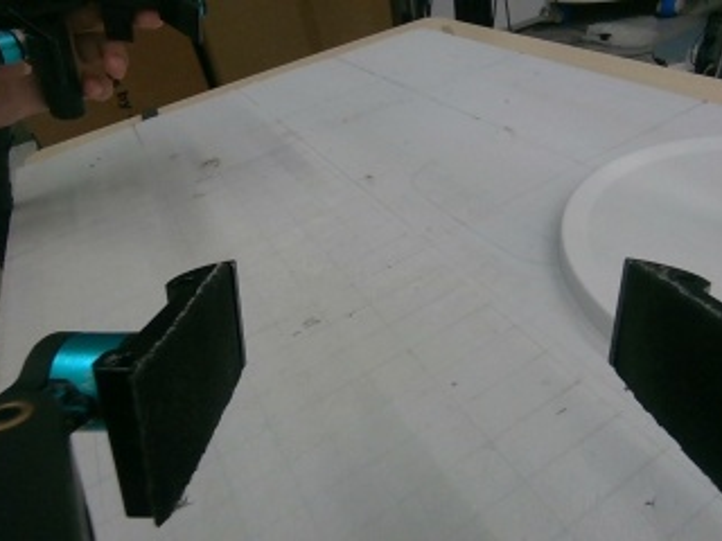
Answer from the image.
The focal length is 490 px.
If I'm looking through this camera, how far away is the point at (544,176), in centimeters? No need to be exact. Around 32 centimeters.
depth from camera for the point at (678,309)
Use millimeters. Around 80 millimeters.
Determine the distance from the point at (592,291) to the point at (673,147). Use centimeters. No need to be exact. Around 15 centimeters.
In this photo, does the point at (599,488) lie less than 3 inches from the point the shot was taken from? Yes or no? No.
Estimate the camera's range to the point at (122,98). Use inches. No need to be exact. Around 69 inches.
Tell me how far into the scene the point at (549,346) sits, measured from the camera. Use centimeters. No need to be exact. Around 22 centimeters.
